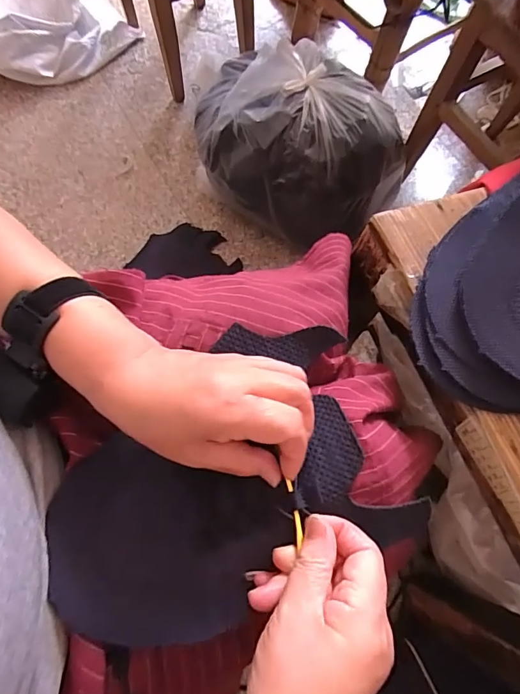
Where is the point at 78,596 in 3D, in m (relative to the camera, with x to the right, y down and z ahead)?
(-0.116, 0.157, 0.290)

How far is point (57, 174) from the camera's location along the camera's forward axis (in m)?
0.899

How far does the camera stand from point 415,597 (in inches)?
26.13

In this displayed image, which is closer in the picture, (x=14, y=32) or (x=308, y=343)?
(x=308, y=343)

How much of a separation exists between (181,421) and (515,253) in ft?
0.898

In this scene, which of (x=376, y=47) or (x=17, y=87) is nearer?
(x=376, y=47)

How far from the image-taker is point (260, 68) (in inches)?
25.48

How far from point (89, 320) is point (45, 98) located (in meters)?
0.968

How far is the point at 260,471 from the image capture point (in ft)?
0.964

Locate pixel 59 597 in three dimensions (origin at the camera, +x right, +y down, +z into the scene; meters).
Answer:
(-0.127, 0.157, 0.288)

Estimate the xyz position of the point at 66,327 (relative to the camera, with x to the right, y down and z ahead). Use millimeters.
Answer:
(-128, -14, 285)

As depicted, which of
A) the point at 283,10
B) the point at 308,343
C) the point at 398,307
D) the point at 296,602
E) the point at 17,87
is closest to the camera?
the point at 296,602

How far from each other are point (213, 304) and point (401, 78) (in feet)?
3.535

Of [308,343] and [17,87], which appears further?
[17,87]

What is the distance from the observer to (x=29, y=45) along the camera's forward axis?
91.8 cm

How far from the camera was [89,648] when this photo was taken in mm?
291

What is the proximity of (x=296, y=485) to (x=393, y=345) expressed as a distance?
360 millimetres

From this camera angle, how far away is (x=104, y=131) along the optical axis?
0.945 m

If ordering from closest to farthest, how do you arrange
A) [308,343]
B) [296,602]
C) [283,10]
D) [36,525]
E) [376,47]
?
[296,602]
[36,525]
[308,343]
[376,47]
[283,10]

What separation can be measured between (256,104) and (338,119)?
13.5 centimetres

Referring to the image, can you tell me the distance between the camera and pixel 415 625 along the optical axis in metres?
0.641

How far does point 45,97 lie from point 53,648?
3.620ft

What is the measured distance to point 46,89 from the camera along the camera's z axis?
96.5 cm
